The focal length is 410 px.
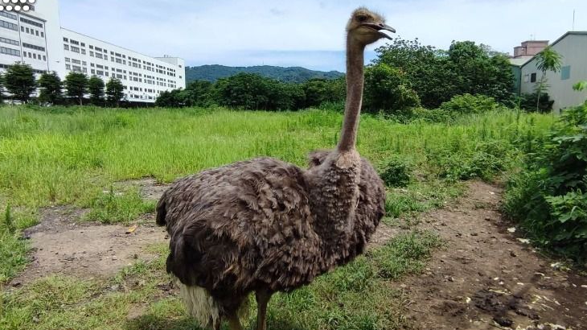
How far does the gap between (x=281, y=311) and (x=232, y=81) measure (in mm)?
40815

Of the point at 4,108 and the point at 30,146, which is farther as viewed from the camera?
the point at 4,108

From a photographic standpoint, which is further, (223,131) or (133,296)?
(223,131)

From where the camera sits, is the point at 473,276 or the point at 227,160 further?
the point at 227,160

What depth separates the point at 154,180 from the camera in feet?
22.8

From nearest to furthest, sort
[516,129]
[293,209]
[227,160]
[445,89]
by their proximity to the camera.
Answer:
[293,209] → [227,160] → [516,129] → [445,89]

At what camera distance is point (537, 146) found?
7.03 m

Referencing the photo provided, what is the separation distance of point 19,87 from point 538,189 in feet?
115

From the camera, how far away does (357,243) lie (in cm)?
253

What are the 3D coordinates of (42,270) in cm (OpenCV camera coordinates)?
(-228, 96, 381)

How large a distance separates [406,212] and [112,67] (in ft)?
258

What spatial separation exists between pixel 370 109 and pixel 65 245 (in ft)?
57.4

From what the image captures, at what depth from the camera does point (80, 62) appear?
64.2m

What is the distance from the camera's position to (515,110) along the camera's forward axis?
43.0 feet

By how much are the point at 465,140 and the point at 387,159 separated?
2145 millimetres

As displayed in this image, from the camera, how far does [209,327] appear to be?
293cm

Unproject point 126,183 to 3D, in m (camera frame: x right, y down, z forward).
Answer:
(-2.70, 0.31, 6.74)

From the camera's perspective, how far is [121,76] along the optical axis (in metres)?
77.1

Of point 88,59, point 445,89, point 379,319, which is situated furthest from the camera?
point 88,59

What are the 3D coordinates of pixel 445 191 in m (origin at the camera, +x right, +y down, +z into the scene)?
(2.27, 0.40, 5.99)

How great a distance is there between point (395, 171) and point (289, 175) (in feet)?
14.1

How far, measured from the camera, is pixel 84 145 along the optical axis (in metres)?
8.83

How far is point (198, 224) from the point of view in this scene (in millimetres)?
2114
